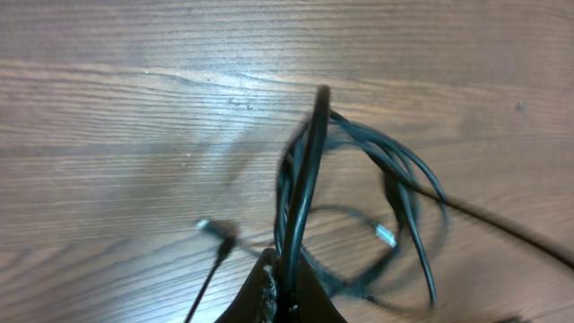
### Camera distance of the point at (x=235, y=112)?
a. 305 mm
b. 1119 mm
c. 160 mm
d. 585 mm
a

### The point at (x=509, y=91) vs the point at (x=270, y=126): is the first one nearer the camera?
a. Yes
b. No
b

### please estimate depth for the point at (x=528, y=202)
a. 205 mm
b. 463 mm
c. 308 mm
b

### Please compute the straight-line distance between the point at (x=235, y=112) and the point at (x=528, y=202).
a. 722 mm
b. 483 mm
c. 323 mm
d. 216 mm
b

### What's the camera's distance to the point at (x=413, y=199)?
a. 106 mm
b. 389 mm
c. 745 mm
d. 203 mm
b

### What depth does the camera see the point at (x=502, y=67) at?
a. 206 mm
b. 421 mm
b

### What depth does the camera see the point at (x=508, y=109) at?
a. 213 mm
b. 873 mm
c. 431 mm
c

